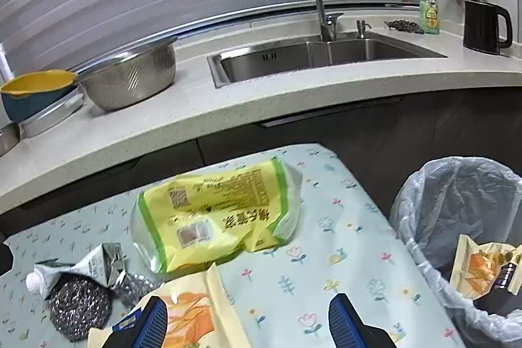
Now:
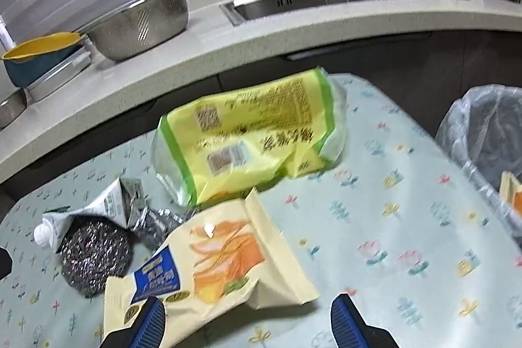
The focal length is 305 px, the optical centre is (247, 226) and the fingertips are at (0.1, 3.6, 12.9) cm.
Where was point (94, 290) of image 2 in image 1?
[78, 336]
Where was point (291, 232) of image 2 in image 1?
[243, 302]
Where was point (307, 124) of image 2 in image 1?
[264, 206]
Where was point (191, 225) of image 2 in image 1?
[160, 292]
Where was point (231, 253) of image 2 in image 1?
[189, 321]
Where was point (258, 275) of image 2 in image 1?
[208, 342]
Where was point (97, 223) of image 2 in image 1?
[82, 280]
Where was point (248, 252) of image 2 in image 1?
[202, 322]
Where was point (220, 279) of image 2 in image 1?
[179, 341]
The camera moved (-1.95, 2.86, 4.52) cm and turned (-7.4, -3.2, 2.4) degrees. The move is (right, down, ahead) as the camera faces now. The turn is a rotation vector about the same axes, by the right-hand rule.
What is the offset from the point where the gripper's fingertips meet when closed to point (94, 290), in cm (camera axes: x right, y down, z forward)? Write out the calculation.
Match in image 1: (78, 336)
Lens distortion: too large to triangulate
Depth by eye ≈ 23.8 cm
Right of the camera ≈ -13.4 cm
Down from the camera ≈ 5.6 cm
Offset = (right, down, depth) - fingertips = (-13.4, 5.6, 23.8) - (0.1, 3.6, 12.9) = (-13.5, 2.0, 10.9) cm
Between the fingers? no
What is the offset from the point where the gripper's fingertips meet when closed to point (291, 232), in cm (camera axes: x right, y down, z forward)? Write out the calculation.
Match in image 1: (243, 302)
Lens distortion: small
With the camera's turn undone = (243, 302) rotated by (7.4, 3.2, -2.4) degrees = (262, 261)
Parallax in x = 262 - 291 = -29 px
Pixels from centre = 262 - 247 = 15 px
Depth = (focal length * move right - pixels from centre * move ahead) / parallax = (305 * (-1.95) - 15 * 4.52) / (-29) = (-594.75 - 67.8) / (-29) = -662.55 / (-29) = 22.8 cm
Right of the camera = (x - centre x) * depth / focal length = (291 - 247) * 22.8 / 305 = 3.3 cm
Down from the camera = (y - centre y) * depth / focal length = (232 - 226) * 22.8 / 305 = 0.4 cm
Offset = (right, down, depth) - fingertips = (3.3, 0.4, 22.8) - (0.1, 3.6, 12.9) = (3.2, -3.2, 9.9) cm
Between the fingers? no
